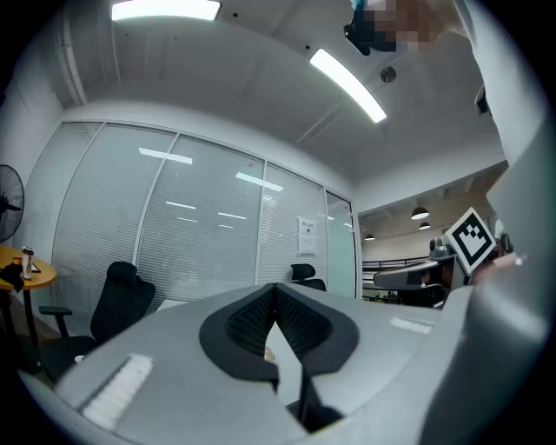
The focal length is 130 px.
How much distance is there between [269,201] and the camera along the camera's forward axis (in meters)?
1.53

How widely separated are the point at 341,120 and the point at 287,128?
1.05 meters

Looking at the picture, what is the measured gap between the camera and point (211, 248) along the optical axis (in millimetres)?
1095

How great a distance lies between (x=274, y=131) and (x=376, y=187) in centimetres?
233.9

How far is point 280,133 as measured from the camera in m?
1.97

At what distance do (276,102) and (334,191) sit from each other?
191.5 centimetres

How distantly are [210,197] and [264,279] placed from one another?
3.221 feet

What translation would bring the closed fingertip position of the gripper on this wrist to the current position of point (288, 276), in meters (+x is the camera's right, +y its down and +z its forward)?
(0.143, 0.593, 1.317)

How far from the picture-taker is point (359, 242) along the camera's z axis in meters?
2.45

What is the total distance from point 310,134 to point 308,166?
0.77 m

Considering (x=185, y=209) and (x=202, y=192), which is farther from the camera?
(x=202, y=192)

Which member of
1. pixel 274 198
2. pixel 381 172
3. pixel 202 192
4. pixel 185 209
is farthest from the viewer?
pixel 381 172

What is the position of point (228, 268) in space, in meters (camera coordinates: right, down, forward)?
(-0.438, 0.446, 1.124)

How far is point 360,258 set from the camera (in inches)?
92.77

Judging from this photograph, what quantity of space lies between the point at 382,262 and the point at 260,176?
638.7cm

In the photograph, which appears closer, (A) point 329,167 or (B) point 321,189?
(B) point 321,189

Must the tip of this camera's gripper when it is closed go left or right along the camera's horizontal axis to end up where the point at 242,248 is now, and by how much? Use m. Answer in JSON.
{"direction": "left", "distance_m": 0.330}

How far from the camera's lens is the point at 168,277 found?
0.85 metres

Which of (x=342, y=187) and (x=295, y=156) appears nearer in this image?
(x=295, y=156)

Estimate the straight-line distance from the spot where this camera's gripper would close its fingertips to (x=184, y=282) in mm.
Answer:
1203

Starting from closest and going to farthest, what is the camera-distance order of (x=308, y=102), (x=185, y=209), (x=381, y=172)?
(x=185, y=209) < (x=308, y=102) < (x=381, y=172)

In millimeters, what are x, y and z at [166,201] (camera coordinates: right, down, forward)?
(-978, -174, 966)

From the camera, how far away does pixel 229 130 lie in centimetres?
147.3

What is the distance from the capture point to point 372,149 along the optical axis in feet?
8.01

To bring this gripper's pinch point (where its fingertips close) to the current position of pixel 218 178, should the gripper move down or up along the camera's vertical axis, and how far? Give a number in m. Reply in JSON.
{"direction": "up", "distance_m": 0.494}

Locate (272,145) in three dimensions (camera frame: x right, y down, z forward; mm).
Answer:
(-50, -1123, 1798)

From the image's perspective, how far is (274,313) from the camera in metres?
0.10
